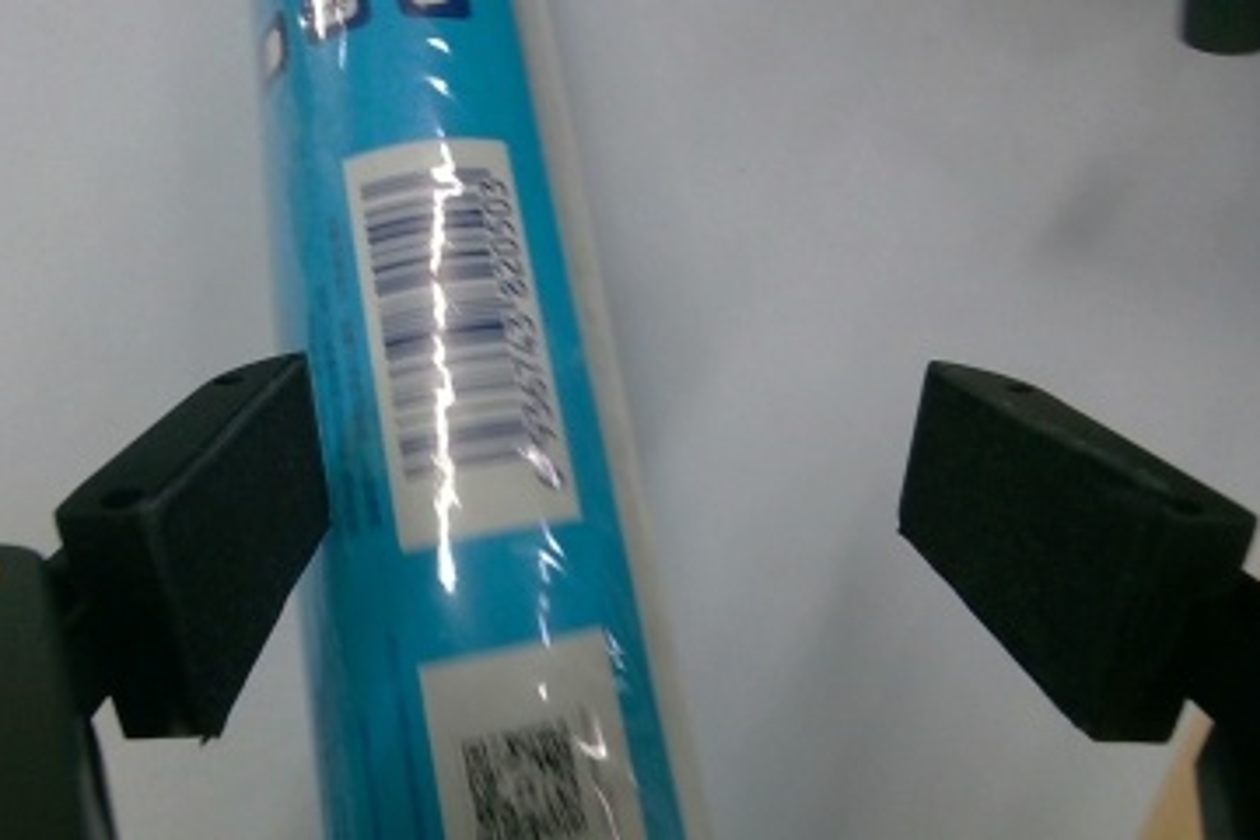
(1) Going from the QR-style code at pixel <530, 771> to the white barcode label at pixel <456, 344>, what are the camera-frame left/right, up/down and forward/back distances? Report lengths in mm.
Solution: 11 millimetres to the left, then 56 millimetres up, then 10 millimetres forward
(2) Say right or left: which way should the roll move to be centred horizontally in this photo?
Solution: Right
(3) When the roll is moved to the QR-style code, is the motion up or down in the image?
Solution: Down
